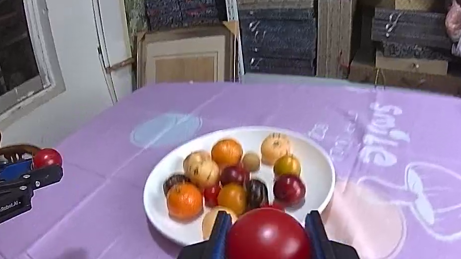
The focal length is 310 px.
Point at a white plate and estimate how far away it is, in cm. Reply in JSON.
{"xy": [318, 175], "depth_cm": 40.8}
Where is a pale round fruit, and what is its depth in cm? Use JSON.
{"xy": [276, 143], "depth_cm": 45.8}
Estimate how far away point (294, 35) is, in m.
1.418
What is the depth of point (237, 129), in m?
0.506
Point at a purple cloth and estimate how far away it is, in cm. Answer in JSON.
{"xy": [431, 206], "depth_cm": 36.3}
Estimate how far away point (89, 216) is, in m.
0.393
